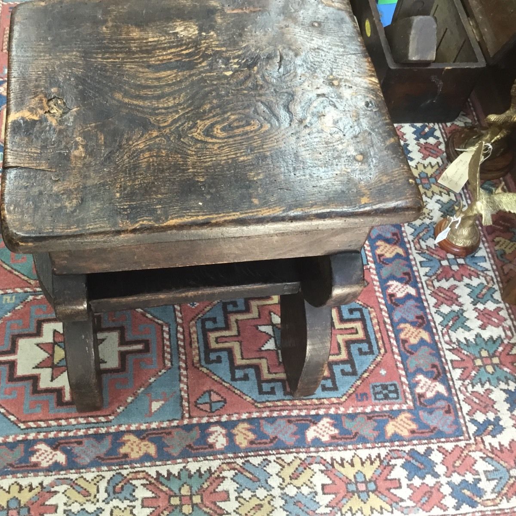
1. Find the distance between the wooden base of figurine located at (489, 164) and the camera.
Approximately 5 feet
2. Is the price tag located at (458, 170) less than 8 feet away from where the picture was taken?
Yes
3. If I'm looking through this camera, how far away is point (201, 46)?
Approximately 4 feet
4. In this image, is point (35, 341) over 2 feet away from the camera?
Yes
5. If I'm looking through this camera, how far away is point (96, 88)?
Approximately 4 feet
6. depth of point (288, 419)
Approximately 4 feet
